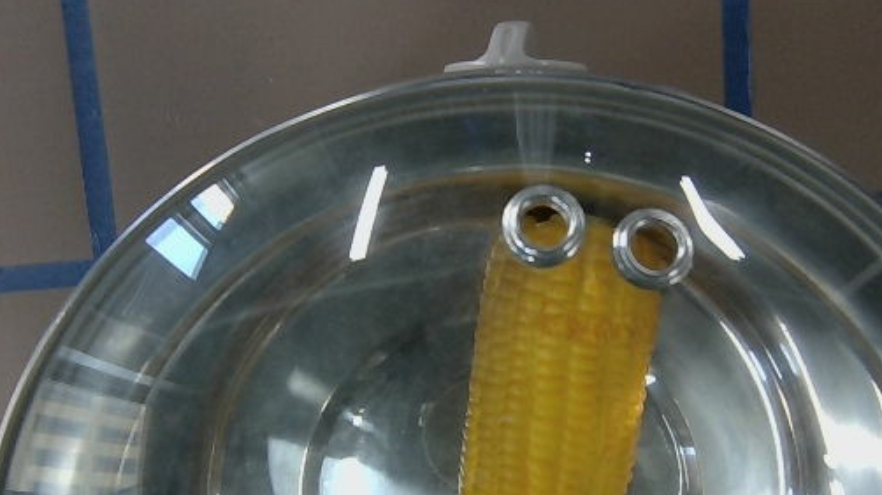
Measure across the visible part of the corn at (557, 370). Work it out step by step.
Physical span ≈ 4.8 cm
Edges: (472, 360), (643, 381)
Apparent span = √((643 − 472)² + (381 − 360)²) = 172 px
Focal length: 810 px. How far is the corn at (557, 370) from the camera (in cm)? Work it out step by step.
Depth = focal length × physical span / apparent span = 810 × 4.8 / 172 = 22.6 cm
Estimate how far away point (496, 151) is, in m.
0.19
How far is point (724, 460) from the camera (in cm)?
26.7
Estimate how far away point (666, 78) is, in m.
0.30
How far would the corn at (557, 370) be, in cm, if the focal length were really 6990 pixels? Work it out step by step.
Depth = focal length × physical span / apparent span = 6990 × 4.8 / 172 = 195.1 cm
